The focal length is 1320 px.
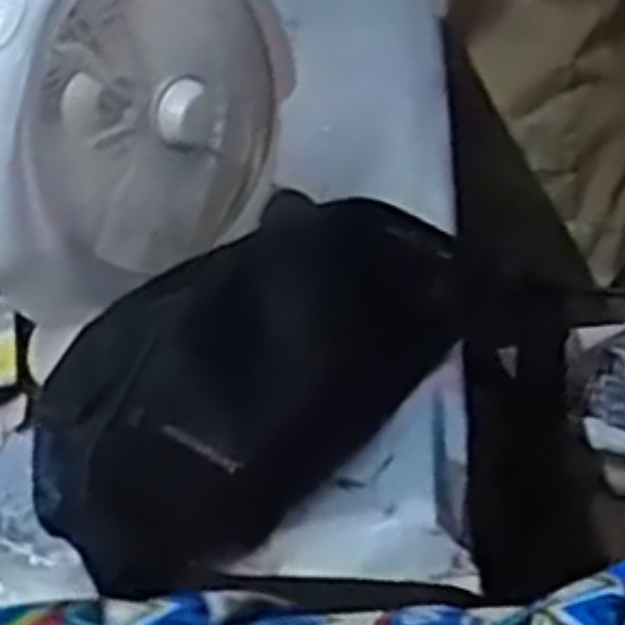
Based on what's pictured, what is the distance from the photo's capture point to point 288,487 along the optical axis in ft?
2.105

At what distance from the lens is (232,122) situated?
2.648 feet

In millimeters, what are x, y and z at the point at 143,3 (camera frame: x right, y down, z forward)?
(-96, -175, 743)

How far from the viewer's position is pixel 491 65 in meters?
1.252

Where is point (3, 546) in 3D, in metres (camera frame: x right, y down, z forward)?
(-0.145, 0.109, 0.637)

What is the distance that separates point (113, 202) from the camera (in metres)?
0.735

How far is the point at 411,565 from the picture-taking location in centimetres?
58.9

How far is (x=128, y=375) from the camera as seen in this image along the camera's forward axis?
59.6 cm

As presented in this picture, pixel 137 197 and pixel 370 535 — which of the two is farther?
pixel 137 197

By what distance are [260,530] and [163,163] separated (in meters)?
0.221

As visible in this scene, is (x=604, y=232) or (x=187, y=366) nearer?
(x=187, y=366)

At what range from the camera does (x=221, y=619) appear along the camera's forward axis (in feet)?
1.192

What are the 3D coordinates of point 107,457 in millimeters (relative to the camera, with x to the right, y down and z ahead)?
(-89, 63, 586)

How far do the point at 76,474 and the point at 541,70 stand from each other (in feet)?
2.632

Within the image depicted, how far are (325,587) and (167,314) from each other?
144mm

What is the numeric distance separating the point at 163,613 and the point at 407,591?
0.240 m

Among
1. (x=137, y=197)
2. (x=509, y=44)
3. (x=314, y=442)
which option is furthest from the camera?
(x=509, y=44)

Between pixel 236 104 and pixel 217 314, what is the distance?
0.675 feet

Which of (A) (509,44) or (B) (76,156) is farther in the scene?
(A) (509,44)

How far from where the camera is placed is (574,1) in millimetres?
1171

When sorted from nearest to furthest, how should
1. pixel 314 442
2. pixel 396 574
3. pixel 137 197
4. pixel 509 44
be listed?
pixel 396 574
pixel 314 442
pixel 137 197
pixel 509 44

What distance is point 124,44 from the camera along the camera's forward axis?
0.765 meters

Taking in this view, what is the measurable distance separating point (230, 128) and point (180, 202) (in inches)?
2.70
